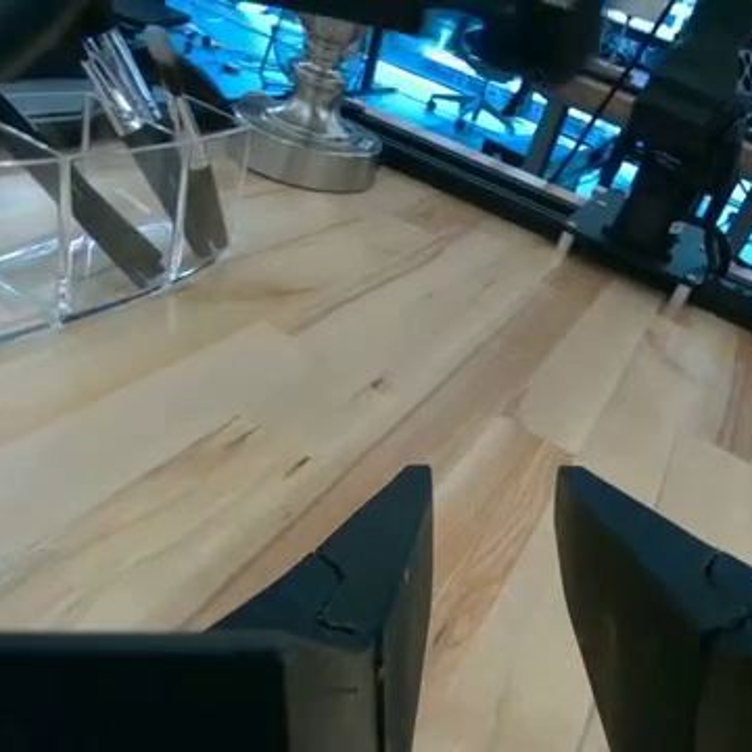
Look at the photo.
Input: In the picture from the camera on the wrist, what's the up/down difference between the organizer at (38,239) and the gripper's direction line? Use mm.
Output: 5 up
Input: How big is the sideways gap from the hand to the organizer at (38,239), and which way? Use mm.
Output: 225 left
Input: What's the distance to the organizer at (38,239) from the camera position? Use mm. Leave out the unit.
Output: 361
